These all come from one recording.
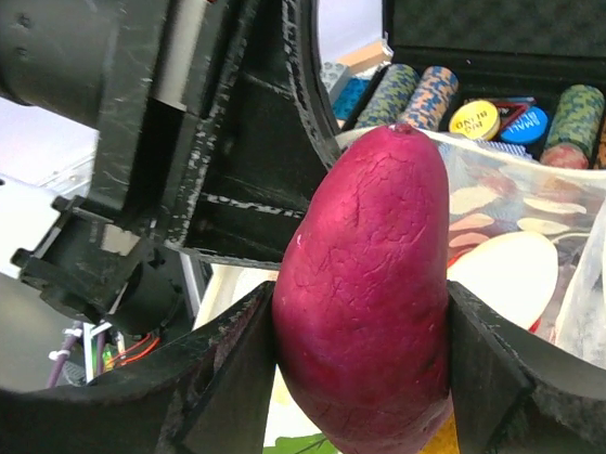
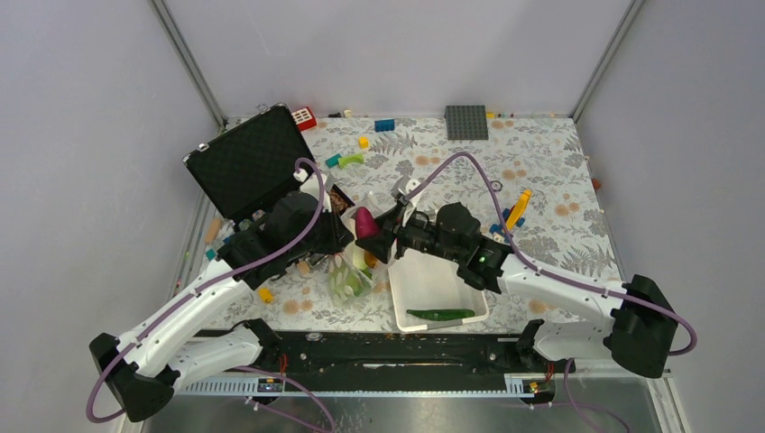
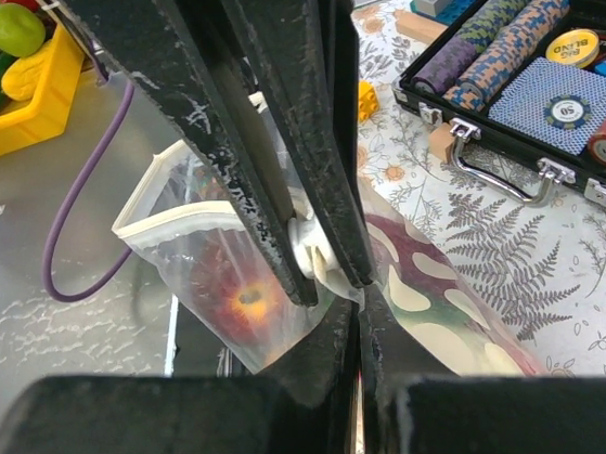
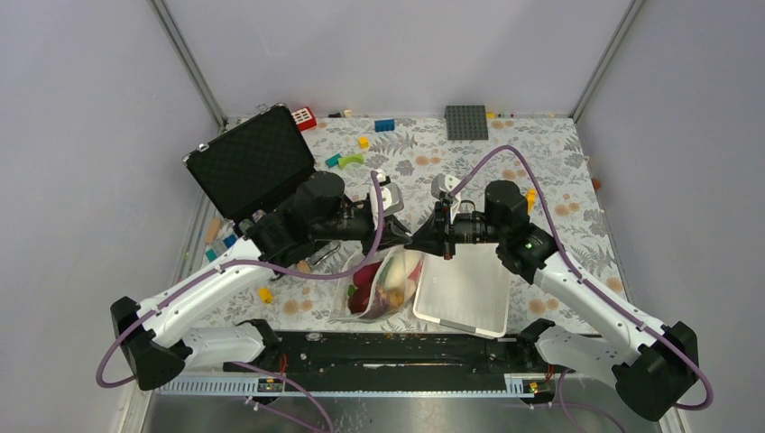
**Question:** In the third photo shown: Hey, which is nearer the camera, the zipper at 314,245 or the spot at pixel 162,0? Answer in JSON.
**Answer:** {"answer": "spot at pixel 162,0"}

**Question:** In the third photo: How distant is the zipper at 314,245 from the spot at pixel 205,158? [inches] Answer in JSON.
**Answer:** {"answer_in": 1.2}

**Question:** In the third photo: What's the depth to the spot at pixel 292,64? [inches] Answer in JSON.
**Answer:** {"answer_in": 3.6}

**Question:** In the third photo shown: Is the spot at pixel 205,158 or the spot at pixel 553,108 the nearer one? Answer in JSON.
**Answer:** {"answer": "spot at pixel 205,158"}

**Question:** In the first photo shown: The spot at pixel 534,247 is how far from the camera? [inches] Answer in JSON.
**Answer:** {"answer_in": 9.5}

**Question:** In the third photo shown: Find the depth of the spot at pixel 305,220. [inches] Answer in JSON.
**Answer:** {"answer_in": 4.3}

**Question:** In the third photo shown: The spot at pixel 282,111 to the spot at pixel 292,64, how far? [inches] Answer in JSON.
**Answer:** {"answer_in": 0.4}

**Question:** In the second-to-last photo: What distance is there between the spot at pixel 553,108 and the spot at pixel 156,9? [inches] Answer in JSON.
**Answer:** {"answer_in": 16.6}

